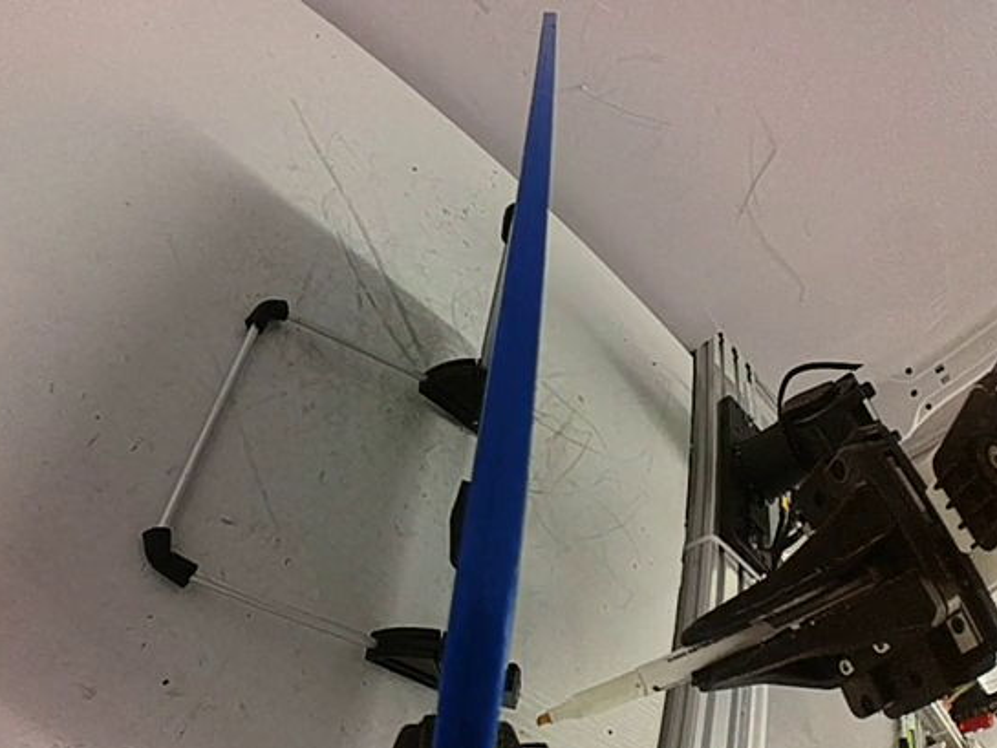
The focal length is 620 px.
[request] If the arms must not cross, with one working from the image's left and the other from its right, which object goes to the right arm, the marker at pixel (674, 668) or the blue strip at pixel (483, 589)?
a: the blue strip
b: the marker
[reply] b: the marker
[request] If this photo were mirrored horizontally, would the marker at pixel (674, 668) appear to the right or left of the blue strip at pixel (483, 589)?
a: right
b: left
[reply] b: left
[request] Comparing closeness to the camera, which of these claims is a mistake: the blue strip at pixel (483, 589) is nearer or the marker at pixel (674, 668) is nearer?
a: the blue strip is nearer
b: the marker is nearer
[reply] b: the marker is nearer
